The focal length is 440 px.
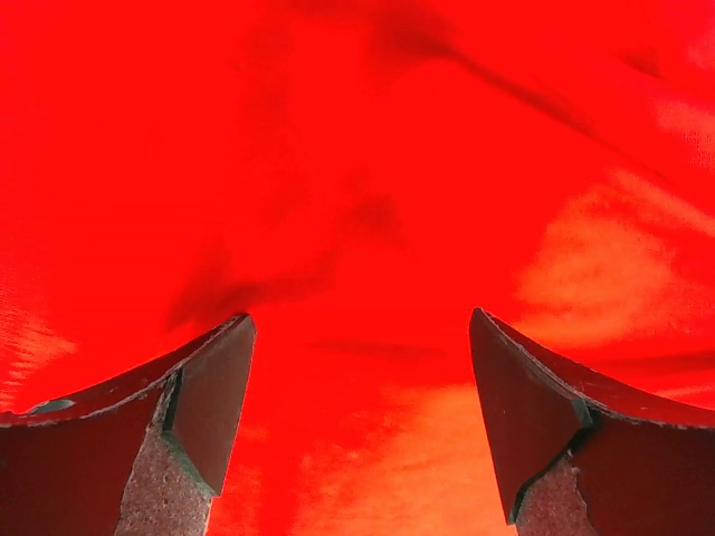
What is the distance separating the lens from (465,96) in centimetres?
13.6

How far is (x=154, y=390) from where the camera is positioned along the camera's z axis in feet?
0.274

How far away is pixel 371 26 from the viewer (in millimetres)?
121

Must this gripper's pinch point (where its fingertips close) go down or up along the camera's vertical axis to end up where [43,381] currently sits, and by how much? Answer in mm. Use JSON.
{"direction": "down", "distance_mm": 18}

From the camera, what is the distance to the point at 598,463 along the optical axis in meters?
0.068

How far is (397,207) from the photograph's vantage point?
0.145m

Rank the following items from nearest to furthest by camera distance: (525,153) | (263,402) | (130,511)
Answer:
(130,511)
(525,153)
(263,402)

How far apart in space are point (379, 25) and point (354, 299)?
0.086 m

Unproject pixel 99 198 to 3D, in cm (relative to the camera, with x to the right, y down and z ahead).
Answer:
(-7.5, -2.0, 12.3)

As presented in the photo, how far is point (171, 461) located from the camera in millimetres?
87

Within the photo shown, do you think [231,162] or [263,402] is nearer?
[231,162]

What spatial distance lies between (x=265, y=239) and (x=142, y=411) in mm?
74

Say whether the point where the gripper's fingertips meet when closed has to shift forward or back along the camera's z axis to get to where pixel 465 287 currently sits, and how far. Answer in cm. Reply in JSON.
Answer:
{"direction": "forward", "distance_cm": 2.0}

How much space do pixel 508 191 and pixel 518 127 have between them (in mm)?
22

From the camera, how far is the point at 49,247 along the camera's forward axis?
0.404 feet

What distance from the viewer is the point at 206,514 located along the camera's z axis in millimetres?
106

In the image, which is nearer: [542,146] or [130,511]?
[130,511]

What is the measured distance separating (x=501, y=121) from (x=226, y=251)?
0.099 meters

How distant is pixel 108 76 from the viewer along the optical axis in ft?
0.367

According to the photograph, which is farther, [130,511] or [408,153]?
[408,153]

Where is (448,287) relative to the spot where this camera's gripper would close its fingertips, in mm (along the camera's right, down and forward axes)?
(34, -12, 17)

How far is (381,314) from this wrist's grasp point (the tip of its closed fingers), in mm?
15

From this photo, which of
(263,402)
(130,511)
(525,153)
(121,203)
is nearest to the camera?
(130,511)

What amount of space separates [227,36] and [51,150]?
56 mm

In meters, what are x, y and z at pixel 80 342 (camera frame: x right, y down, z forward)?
(-0.091, 0.023, 0.140)

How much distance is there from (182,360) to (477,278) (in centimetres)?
11.1

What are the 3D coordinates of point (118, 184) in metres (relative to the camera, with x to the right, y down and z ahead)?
(-0.069, -0.024, 0.123)
